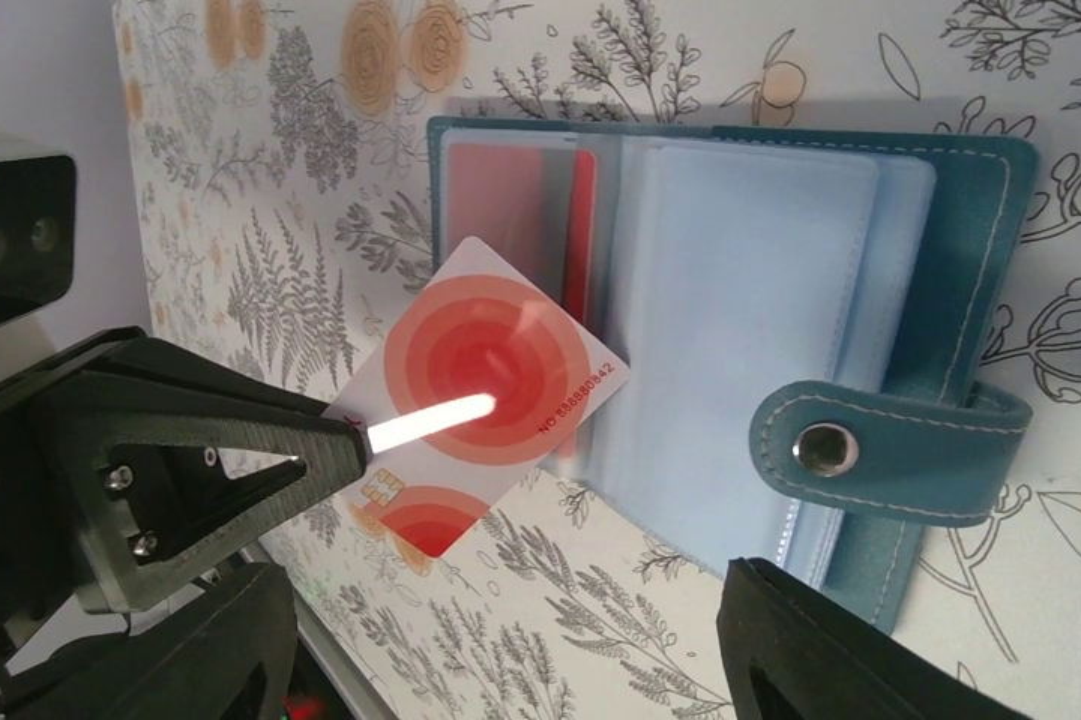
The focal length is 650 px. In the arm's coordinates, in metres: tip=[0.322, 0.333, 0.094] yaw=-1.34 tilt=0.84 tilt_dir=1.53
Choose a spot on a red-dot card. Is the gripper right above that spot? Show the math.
Red-dot card: pixel (487, 338)
Where the gripper would land: (749, 469)
Offset right in the picture ~ -0.057 m
Offset up in the picture ~ 0.024 m
Picture right, in the arm's axes = (cos(yaw), sin(yaw)) = (cos(-1.34), sin(-1.34)) = (0.229, -0.973)
Picture up, in the arm's axes = (-sin(yaw), cos(yaw)) = (0.973, 0.229)
Move = offset right * picture right + offset up * picture up = -0.057 * (0.229, -0.973) + 0.024 * (0.973, 0.229) = (0.010, 0.061) m
Goal = tip + move = (0.322, 0.333) + (0.010, 0.061) = (0.332, 0.394) m
Length of the move = sqrt(0.010**2 + 0.061**2) = 0.062 m
Lined up (within 0.02 m)? 0.062 >= 0.02, so no
